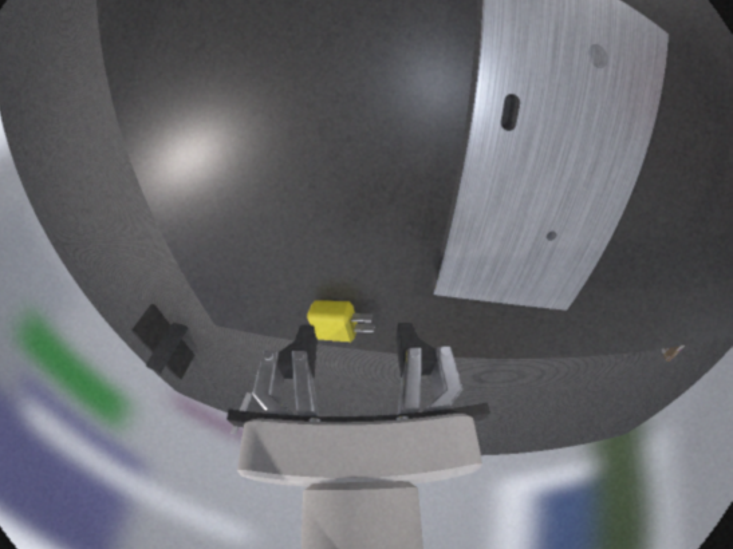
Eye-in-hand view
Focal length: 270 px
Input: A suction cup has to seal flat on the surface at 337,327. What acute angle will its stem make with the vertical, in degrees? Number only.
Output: 1
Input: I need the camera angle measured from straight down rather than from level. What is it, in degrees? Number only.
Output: 43
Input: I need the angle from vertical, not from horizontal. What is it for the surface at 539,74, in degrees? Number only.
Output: 90
